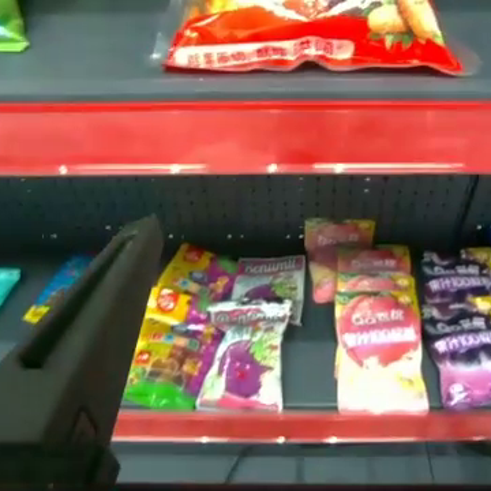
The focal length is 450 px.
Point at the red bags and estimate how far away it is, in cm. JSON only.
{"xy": [311, 34], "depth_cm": 25.7}
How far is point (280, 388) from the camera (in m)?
0.552
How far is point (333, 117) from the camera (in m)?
0.244
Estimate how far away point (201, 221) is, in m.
0.700
